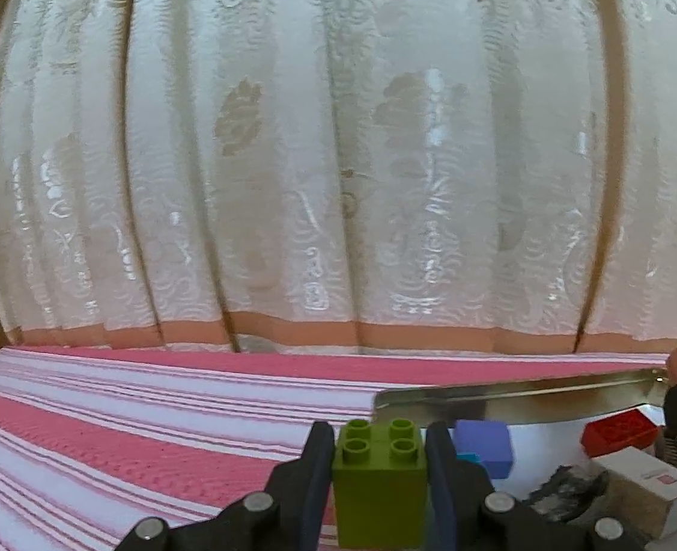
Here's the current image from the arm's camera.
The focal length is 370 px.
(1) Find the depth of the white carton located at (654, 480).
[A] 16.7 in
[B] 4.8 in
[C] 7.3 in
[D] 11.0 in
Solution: [B]
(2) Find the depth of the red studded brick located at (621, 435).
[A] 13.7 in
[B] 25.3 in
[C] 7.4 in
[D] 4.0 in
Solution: [C]
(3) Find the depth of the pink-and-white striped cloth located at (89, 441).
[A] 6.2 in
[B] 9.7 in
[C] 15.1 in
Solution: [B]
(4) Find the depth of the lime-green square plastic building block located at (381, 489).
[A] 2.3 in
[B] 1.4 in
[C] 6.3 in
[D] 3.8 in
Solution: [D]
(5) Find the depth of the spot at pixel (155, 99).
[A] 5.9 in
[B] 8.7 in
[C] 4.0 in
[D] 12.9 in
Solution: [D]
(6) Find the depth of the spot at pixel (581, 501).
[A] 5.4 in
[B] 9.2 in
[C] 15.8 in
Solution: [A]
